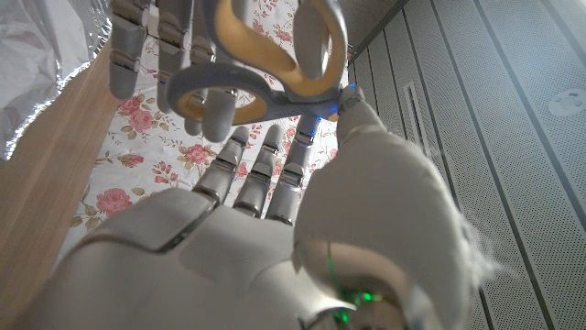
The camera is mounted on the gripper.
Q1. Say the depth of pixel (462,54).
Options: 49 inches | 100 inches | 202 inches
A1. 49 inches

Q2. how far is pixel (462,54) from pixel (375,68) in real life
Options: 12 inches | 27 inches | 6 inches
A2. 27 inches

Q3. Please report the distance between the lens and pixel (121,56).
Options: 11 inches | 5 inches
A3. 5 inches

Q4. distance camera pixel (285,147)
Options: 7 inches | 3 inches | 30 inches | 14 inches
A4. 30 inches

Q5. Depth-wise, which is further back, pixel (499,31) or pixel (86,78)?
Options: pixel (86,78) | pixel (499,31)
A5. pixel (499,31)

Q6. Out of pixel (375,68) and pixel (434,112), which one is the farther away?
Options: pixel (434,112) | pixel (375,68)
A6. pixel (375,68)

